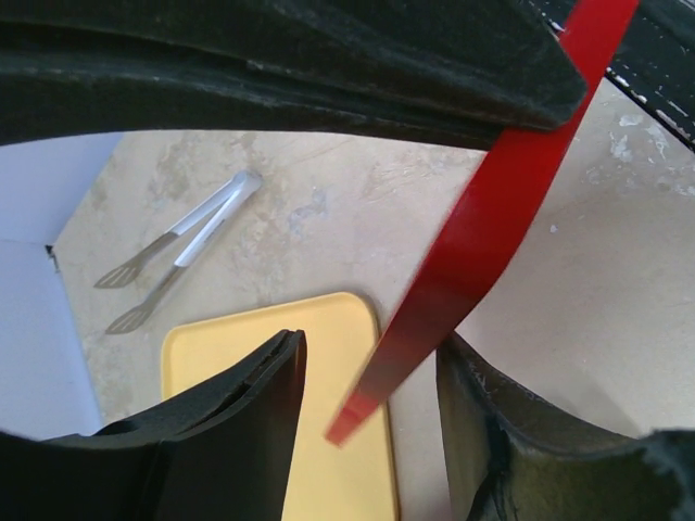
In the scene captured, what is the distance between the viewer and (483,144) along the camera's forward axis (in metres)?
0.080

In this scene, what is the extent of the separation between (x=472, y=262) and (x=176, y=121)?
0.166ft

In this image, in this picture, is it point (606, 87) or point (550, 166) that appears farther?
point (606, 87)

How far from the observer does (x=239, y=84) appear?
67 mm

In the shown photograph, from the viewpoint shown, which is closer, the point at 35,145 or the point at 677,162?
the point at 677,162

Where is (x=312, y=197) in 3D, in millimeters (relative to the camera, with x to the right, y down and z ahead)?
(-34, -63, 475)

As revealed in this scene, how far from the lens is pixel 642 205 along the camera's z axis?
294 mm

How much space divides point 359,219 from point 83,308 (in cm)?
51.4

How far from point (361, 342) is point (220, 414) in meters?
0.336

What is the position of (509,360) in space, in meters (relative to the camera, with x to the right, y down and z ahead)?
(0.121, 0.075, 0.336)

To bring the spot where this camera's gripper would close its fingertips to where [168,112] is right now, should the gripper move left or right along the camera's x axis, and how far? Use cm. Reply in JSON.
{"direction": "left", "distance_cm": 3.2}

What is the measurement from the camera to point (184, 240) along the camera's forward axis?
597mm

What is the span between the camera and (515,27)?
0.070 m

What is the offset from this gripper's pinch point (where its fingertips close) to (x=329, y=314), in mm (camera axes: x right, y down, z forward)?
(-23, 24, 292)

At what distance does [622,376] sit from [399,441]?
0.603ft

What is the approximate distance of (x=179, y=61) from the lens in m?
0.063

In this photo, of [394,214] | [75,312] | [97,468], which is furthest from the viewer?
[75,312]

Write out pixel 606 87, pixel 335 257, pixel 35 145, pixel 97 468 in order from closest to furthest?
pixel 97 468 → pixel 606 87 → pixel 335 257 → pixel 35 145

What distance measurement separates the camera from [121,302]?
2.197 ft

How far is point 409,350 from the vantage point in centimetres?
11.2

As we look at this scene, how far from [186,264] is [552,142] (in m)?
0.543

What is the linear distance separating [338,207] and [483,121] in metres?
0.378

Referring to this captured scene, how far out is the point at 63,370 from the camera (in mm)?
716

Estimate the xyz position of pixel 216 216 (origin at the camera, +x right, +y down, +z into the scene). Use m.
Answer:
(-0.143, -0.048, 0.532)

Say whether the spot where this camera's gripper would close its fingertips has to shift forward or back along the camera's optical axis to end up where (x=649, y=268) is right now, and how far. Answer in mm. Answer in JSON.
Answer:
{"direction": "forward", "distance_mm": 139}

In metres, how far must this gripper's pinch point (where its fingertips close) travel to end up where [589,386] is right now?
0.228

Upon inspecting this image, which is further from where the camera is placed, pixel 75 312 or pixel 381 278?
pixel 75 312
